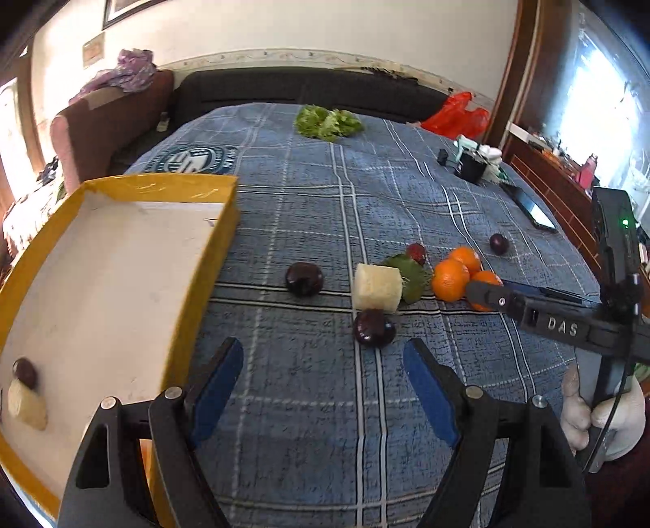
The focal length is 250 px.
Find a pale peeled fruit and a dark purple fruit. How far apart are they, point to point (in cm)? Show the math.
Pale peeled fruit: at (375, 284), depth: about 16.9 cm
Dark purple fruit: at (303, 277), depth: about 17.9 cm
Gap across the image: about 5.0 cm
Depth gap = 17.9 - 16.9 = 1.0 cm
Total distance = sqrt(gap across the image^2 + depth gap^2) = sqrt(5.0^2 + 1.0^2) = 5.1 cm
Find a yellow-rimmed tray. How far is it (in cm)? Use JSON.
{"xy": [120, 338], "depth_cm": 13.5}
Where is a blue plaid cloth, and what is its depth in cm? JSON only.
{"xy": [323, 437], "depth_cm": 12.4}
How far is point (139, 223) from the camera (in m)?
0.212
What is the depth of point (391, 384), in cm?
15.1
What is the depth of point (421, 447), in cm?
12.1
